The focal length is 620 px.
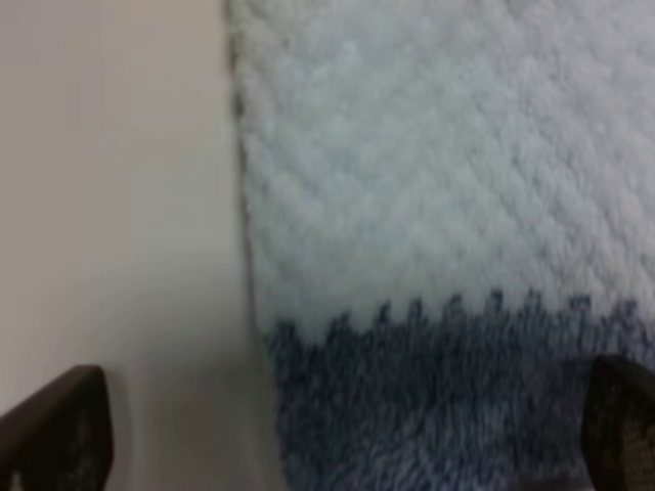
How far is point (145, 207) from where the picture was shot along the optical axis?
0.125m

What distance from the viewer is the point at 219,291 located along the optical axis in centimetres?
12.6

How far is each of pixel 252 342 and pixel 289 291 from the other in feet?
0.062

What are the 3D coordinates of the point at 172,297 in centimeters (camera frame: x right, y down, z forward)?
(-3.2, 1.0, 12.8)

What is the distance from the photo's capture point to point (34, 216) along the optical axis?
4.87 inches

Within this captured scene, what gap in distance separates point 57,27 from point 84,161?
0.024 metres

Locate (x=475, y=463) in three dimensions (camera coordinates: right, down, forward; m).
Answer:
(0.029, 0.042, 0.123)

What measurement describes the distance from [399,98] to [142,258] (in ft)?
0.199

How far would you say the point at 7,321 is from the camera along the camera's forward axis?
0.131 meters

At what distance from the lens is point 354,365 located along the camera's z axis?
11.8 cm

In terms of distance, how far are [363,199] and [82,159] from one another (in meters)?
0.055

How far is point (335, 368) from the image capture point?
118mm

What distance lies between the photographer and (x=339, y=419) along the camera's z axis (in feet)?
0.394

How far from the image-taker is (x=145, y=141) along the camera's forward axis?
121 mm

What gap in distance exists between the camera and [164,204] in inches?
4.92

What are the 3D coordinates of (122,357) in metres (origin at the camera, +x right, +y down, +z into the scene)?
(-0.043, 0.023, 0.131)

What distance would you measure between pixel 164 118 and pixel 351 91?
0.037m

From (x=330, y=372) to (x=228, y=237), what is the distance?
0.110ft
